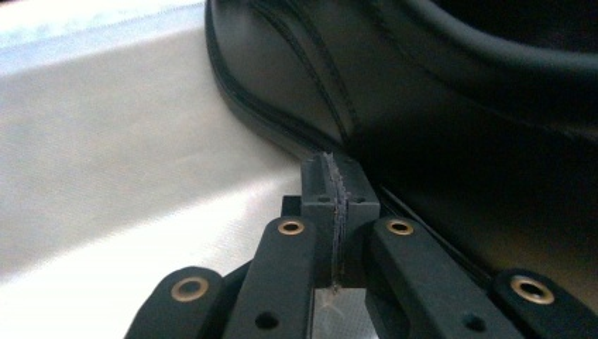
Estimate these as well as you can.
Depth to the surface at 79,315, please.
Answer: Approx. 112 mm
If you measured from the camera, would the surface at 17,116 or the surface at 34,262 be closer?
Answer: The surface at 34,262
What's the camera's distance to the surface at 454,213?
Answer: Approx. 80 mm
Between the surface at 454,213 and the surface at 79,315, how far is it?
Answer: Approx. 133 mm
